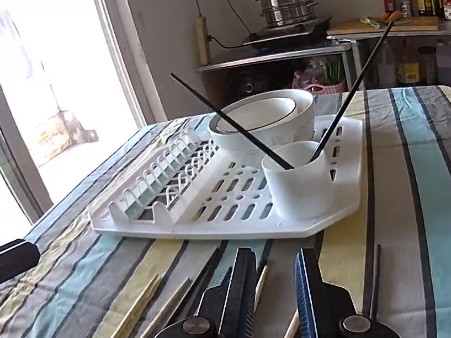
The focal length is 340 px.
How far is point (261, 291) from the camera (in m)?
0.29
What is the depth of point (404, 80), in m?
1.47
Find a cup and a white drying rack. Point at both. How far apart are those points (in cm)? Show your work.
Cup: at (303, 193), depth ~ 33.4 cm
White drying rack: at (190, 193), depth ~ 44.8 cm
Offset across the image ~ 14.1 cm
Depth offset = 44.8 - 33.4 = 11.4 cm
Distance = sqrt(offset across the image**2 + depth offset**2) = sqrt(14.1**2 + 11.4**2) = 18.1 cm
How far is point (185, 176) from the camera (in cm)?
51.3
